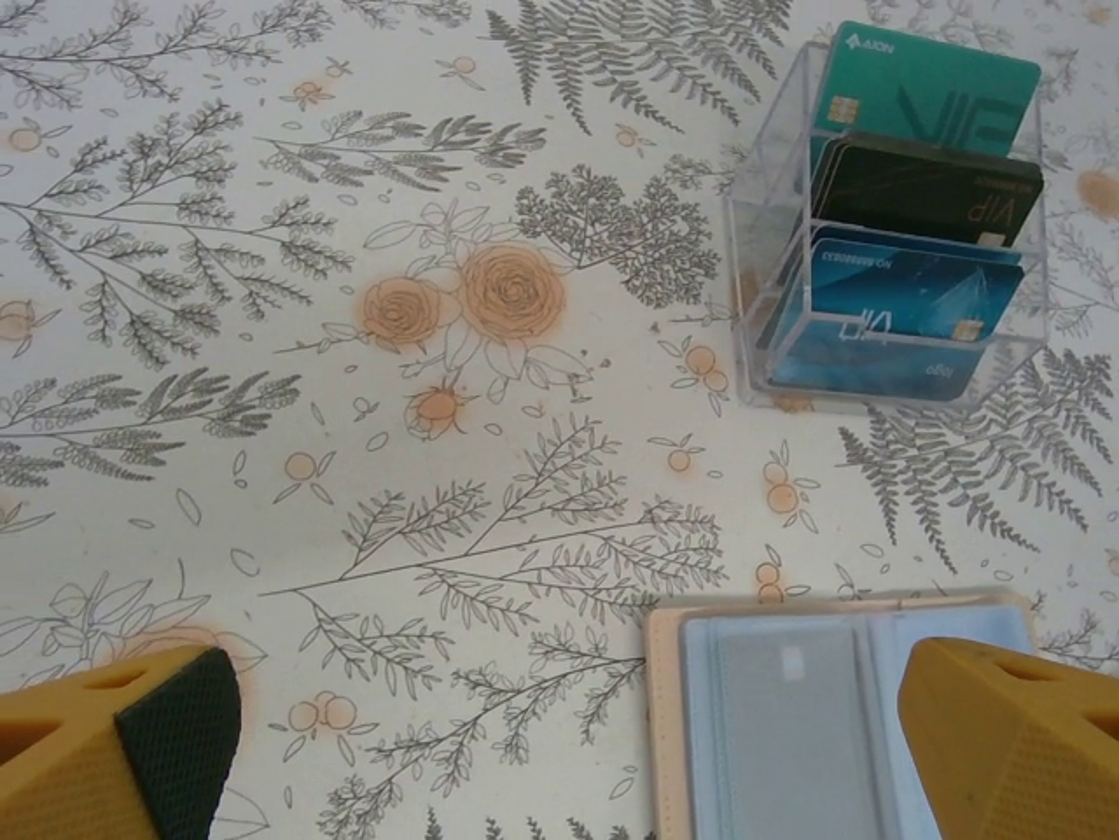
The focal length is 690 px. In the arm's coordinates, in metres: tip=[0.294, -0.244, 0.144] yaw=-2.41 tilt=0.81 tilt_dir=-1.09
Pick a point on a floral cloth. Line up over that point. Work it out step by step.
Floral cloth: at (375, 415)
Spot straight below the gripper: (464, 667)
Gap right in the picture ≈ -0.033 m
Gap up in the picture ≈ 0.082 m
Picture right, in the arm's axes = (cos(yaw), sin(yaw)) = (cos(-2.41), sin(-2.41)) = (-0.744, -0.668)
Picture up, in the arm's axes = (-sin(yaw), cos(yaw)) = (0.668, -0.744)
Move = gap right × picture right + gap up × picture up = -0.033 × (-0.744, -0.668) + 0.082 × (0.668, -0.744) = (0.079, -0.039) m
Goal = tip + move = (0.294, -0.244) + (0.079, -0.039) = (0.373, -0.283) m
Distance to move = √(0.079² + (-0.039)²) = 0.088 m
Lined up before moving (within 0.02 m)? 0.088 ≥ 0.02, so no
